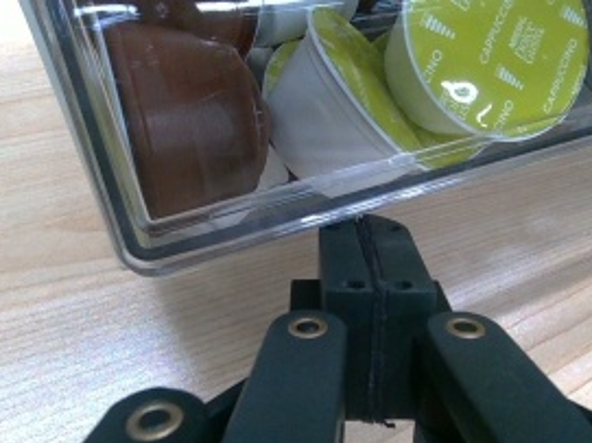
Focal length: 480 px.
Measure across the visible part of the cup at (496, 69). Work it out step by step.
True size: about 5.4 cm
Endpoints: (385, 69), (586, 69)
Size in pixels = 586 - 385 = 201 px
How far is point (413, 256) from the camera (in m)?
0.102
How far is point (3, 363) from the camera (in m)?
0.143
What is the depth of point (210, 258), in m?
0.090
